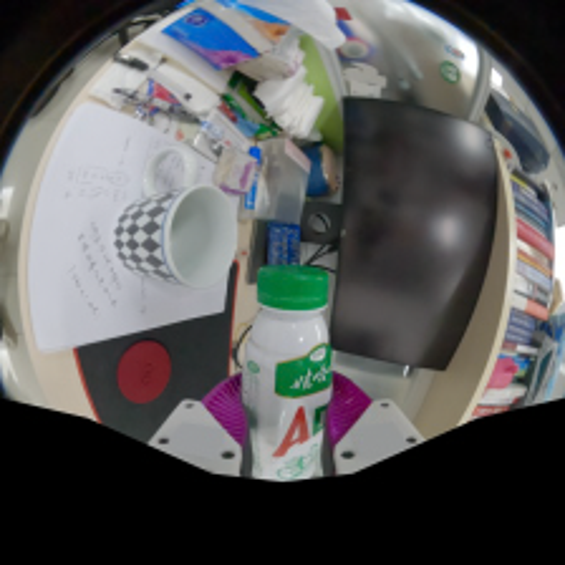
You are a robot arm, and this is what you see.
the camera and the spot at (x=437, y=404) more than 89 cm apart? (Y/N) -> N
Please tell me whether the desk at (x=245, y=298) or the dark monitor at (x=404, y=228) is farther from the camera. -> Probably the desk.
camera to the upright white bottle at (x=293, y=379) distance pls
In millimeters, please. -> About 92 mm from the camera.
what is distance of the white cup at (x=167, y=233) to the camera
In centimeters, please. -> The white cup at (x=167, y=233) sits about 11.6 cm away.
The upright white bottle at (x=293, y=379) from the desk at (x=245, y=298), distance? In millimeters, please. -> My estimate is 346 mm.
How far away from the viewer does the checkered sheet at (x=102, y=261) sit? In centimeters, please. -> 14.3 cm from the camera.
